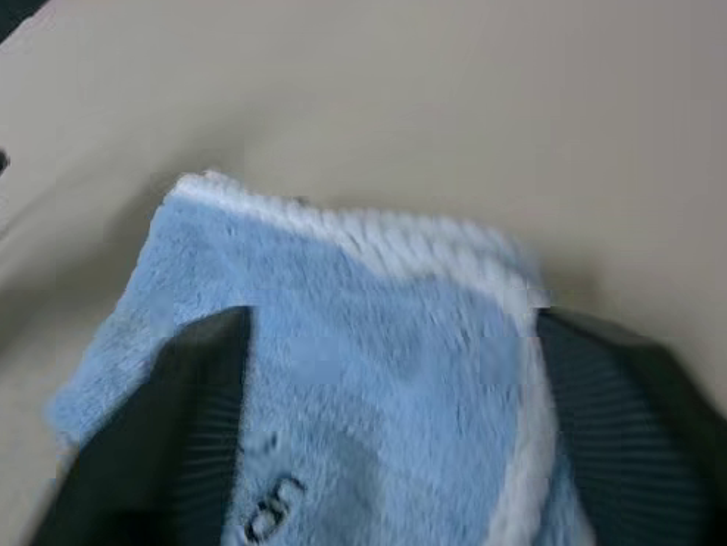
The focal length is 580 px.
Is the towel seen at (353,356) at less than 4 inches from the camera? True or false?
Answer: False
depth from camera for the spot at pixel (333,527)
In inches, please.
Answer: 5.5 inches
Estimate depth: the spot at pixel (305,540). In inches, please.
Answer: 5.5 inches
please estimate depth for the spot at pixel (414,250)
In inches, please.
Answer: 5.7 inches
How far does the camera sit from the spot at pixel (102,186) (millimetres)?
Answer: 302 millimetres
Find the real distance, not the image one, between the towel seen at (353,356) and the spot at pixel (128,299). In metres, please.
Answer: 0.102 metres
